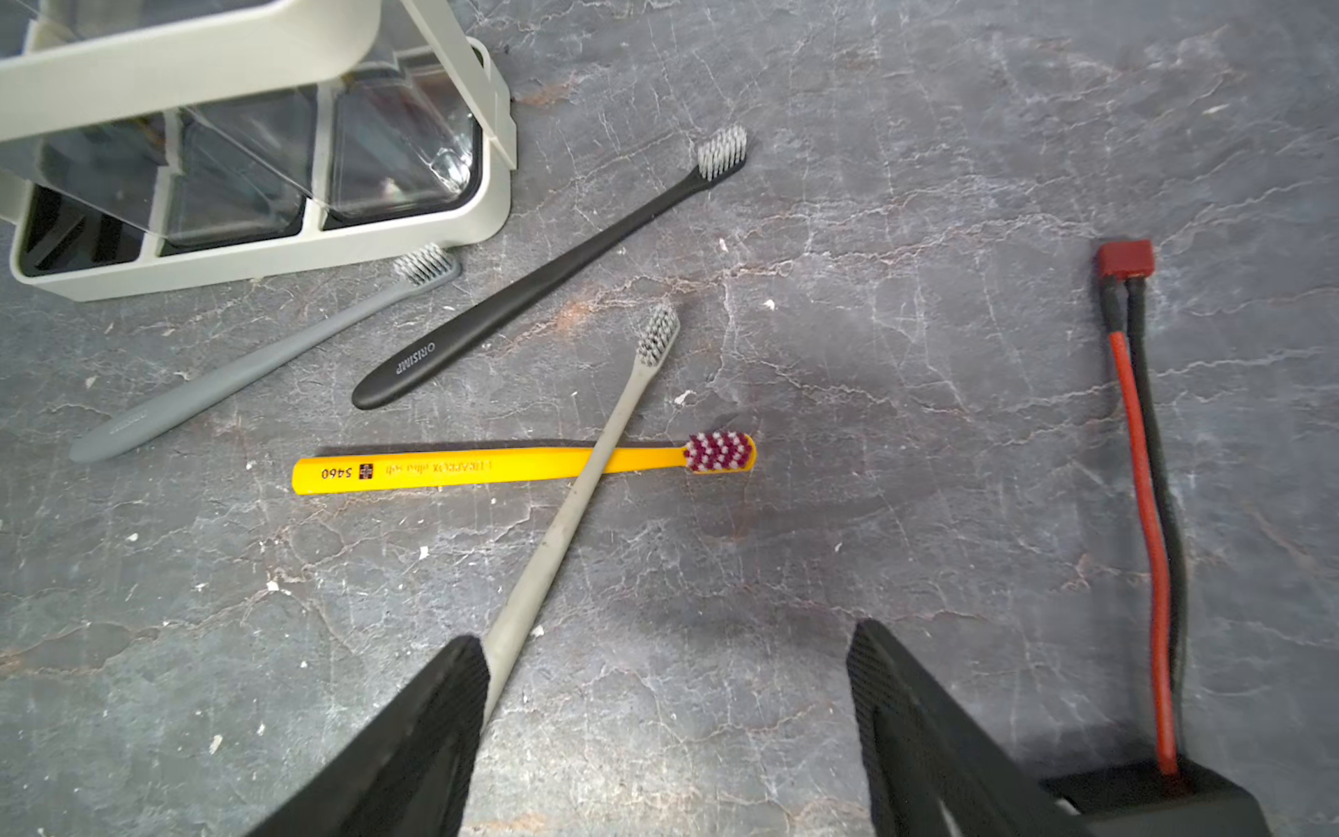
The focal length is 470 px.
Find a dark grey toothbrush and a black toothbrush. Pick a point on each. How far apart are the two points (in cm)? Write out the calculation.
Dark grey toothbrush: pixel (252, 364), depth: about 20.0 cm
Black toothbrush: pixel (552, 277), depth: about 19.2 cm
Gap across the image: about 13.4 cm
Depth gap = 20.0 - 19.2 = 0.8 cm
Straight-line distance = sqrt(gap across the image^2 + depth gap^2) = sqrt(13.4^2 + 0.8^2) = 13.4 cm
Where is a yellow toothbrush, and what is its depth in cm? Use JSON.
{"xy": [434, 469], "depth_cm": 17.7}
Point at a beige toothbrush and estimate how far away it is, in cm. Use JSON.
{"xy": [580, 493], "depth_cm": 16.8}
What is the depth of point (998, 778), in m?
0.060
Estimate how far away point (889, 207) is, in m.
0.183
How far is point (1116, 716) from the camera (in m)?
0.143
